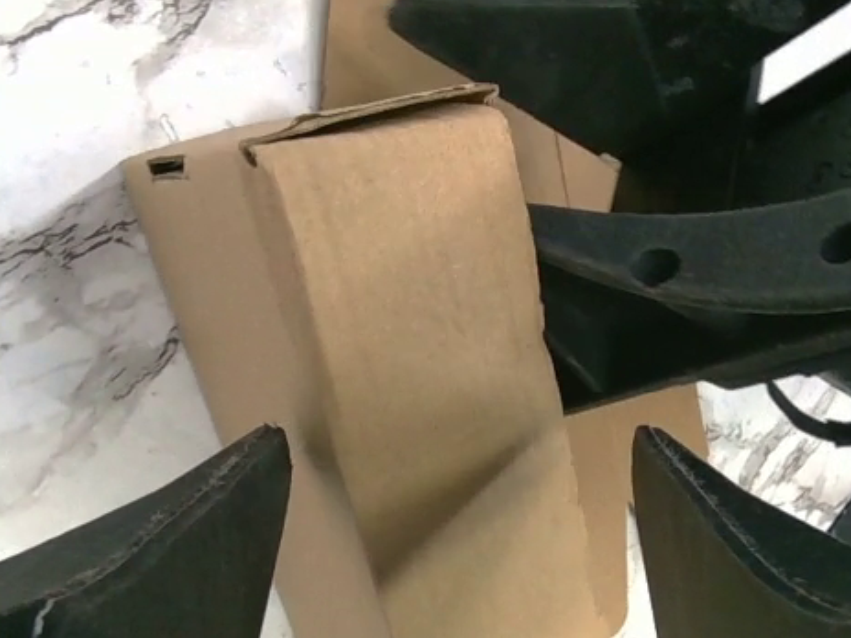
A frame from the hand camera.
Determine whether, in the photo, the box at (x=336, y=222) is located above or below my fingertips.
Above.
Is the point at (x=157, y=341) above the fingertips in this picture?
Yes.
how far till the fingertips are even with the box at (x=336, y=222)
About 1.6 cm.
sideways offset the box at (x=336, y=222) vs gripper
Left 1.9 cm.
